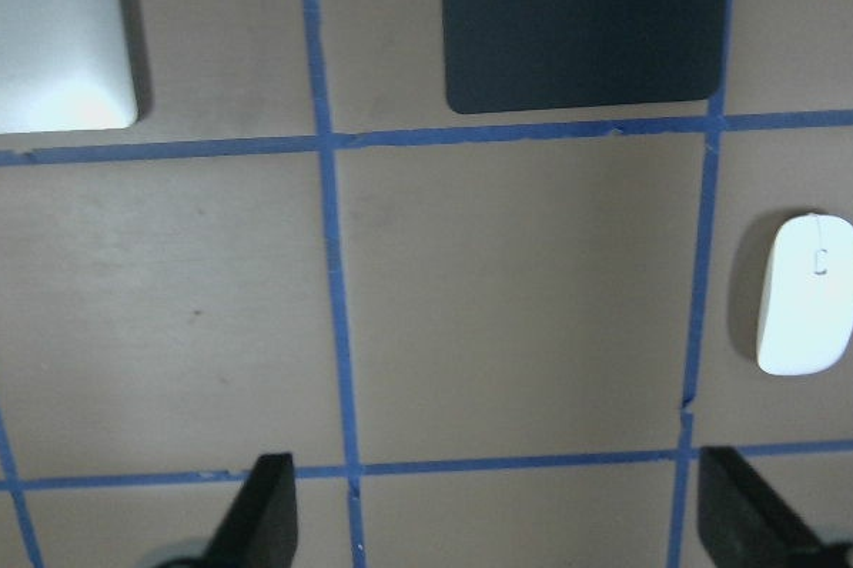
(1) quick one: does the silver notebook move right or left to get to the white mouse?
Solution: right
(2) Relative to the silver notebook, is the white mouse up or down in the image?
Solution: down
